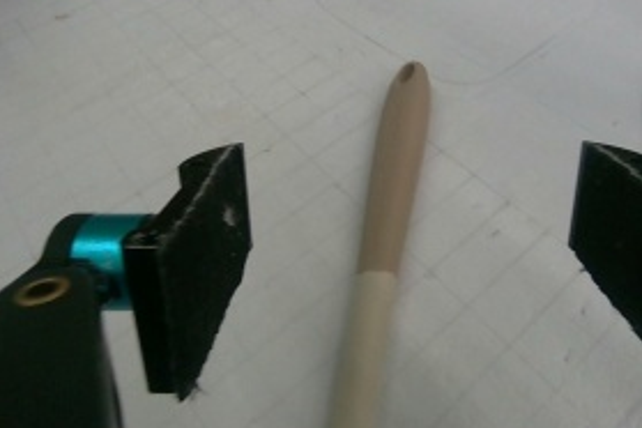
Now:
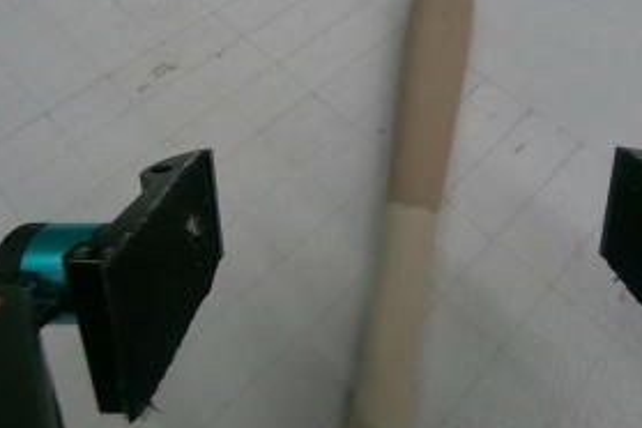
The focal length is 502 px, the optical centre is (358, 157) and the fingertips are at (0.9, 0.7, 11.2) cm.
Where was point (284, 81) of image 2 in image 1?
[315, 172]
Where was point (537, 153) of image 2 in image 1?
[510, 237]
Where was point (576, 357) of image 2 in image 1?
[523, 404]
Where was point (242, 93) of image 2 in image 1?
[282, 182]
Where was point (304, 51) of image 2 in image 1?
[332, 149]
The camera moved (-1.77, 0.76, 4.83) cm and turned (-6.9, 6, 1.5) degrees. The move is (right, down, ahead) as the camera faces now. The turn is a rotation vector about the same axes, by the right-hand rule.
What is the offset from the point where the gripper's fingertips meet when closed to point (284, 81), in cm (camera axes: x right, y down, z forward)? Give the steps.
Same point in image 1: (315, 172)
Lens distortion: small
With the camera's turn undone = (315, 172) rotated by (6.9, -6, -1.5) degrees = (261, 113)
Shift in y = 113 - 81 = 32 px
Pixels from centre = 113 - 157 = -44 px
Depth = (focal length · move down - pixels from centre · move ahead) / shift = (502 · 0.76 - (-44) · 4.83) / 32 = (381.52 - (-212.52)) / 32 = 594.04 / 32 = 18.6 cm
Right of the camera = (x - centre x) · depth / focal length = (284 - 358) · 18.6 / 502 = -2.7 cm
Down from the camera = (y - centre y) · depth / focal length = (81 - 157) · 18.6 / 502 = -2.8 cm
From the fingertips = (right, down, depth) - fingertips = (-2.7, -2.8, 18.6) - (0.9, 0.7, 11.2) = (-3.6, -3.5, 7.4) cm
Between the fingers? no
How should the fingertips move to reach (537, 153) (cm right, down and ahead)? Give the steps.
Same point in image 1: (510, 237)
Lens distortion: small
With the camera's turn undone = (510, 237) rotated by (6.9, -6, -1.5) degrees = (454, 171)
Shift in x = 454 - 537 = -83 px
Pixels from centre = 454 - 358 = 96 px
Depth = (focal length · move right - pixels from centre · move ahead) / shift = (502 · (-1.77) - 96 · 4.83) / (-83) = (-888.54 - 463.68) / (-83) = -1352.22 / (-83) = 16.3 cm
Right of the camera = (x - centre x) · depth / focal length = (537 - 358) · 16.3 / 502 = 5.8 cm
Down from the camera = (y - centre y) · depth / focal length = (153 - 157) · 16.3 / 502 = -0.1 cm
From the fingertips = (right, down, depth) - fingertips = (5.8, -0.1, 16.3) - (0.9, 0.7, 11.2) = (4.9, -0.8, 5.1) cm
Between the fingers? no
